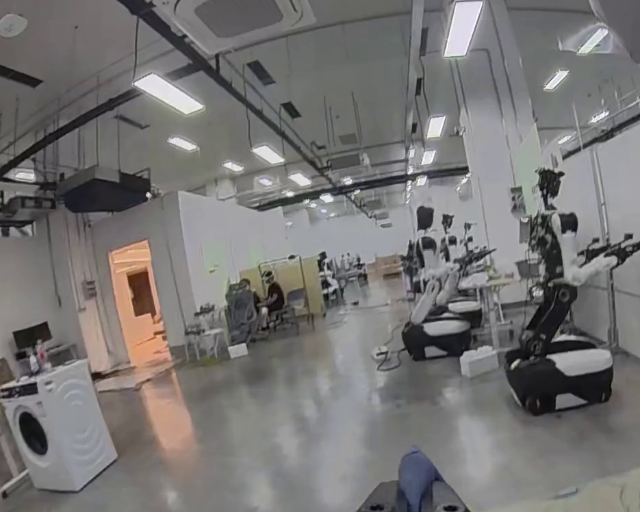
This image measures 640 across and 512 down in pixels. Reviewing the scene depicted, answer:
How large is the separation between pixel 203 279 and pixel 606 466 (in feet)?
22.508

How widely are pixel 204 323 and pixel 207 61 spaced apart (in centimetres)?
436.3

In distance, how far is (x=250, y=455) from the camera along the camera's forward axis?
8.157 ft

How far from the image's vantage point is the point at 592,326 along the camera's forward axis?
10.019 feet

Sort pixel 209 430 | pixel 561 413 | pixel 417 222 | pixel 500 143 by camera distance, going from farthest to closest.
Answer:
pixel 500 143 > pixel 417 222 > pixel 209 430 > pixel 561 413

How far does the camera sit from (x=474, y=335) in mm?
3854

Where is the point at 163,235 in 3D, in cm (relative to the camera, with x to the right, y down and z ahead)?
(-294.2, -46.4, 707.3)

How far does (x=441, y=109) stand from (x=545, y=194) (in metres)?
5.178

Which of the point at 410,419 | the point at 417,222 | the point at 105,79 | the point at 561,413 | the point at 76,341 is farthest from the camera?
the point at 76,341

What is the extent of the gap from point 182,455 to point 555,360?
9.170ft

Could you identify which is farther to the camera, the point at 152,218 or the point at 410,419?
the point at 152,218

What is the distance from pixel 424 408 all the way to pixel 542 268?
132.8 cm

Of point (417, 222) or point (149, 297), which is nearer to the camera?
point (417, 222)

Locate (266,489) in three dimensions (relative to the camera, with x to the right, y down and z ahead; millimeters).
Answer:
(-366, 1304, 1964)

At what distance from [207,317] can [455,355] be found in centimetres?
466.7

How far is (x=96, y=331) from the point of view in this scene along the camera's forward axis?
709.4 cm

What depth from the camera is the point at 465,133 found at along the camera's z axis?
19.061 ft

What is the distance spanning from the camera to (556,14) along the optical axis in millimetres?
5294

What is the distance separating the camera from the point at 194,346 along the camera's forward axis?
6601 mm

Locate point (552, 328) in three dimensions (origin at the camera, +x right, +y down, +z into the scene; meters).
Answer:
(1.468, 0.431, 2.133)

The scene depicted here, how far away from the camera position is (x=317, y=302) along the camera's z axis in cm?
720.2

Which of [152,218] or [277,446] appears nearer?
[277,446]

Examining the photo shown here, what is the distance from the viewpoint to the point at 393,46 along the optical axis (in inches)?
245.93
